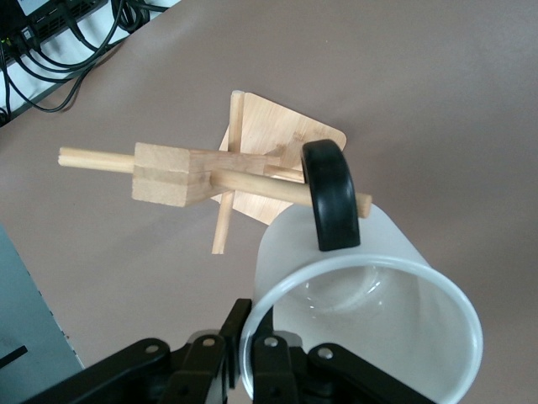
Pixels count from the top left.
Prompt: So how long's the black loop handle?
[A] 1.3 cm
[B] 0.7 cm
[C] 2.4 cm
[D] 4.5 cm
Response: D

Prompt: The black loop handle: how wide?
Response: 1.5 cm

